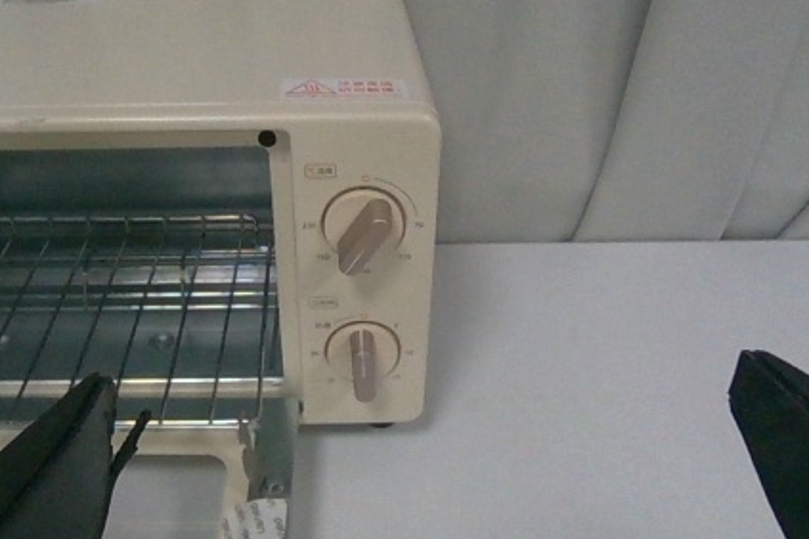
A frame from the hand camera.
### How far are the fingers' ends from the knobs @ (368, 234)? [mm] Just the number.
227

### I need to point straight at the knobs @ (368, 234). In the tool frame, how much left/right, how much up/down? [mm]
right 7, down 103

